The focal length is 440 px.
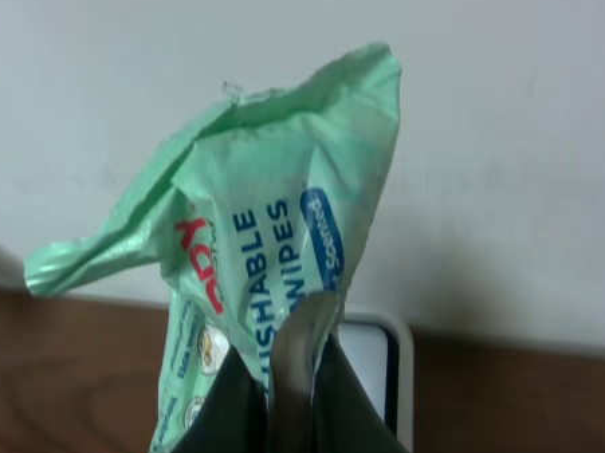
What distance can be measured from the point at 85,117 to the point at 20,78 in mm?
57

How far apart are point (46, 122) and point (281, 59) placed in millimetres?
202

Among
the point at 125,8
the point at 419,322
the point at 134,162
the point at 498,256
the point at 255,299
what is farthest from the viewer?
the point at 419,322

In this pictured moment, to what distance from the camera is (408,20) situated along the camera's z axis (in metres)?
0.22

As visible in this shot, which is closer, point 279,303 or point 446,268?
point 279,303

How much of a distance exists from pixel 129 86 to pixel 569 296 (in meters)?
0.33

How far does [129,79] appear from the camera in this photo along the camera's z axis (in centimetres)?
28.5

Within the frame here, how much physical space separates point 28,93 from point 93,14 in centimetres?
9.6

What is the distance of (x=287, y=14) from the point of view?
0.775ft

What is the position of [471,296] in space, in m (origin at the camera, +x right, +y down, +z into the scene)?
(0.123, 0.052, 0.328)

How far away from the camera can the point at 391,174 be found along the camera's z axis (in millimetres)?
278

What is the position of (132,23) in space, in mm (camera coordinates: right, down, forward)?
(-106, -127, 262)

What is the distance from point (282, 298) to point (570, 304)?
0.996 feet

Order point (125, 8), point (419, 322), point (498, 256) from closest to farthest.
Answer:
point (125, 8), point (498, 256), point (419, 322)

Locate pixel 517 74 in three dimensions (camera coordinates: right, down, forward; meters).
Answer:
(0.109, -0.078, 0.226)

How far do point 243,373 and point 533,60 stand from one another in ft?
0.72

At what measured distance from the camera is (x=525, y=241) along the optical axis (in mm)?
288

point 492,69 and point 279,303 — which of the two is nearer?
point 279,303

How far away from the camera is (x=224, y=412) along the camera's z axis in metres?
0.06

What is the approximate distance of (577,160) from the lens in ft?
0.81

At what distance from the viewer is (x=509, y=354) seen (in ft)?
1.11

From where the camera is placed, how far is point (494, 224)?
28.5cm

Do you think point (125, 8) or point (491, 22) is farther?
point (125, 8)
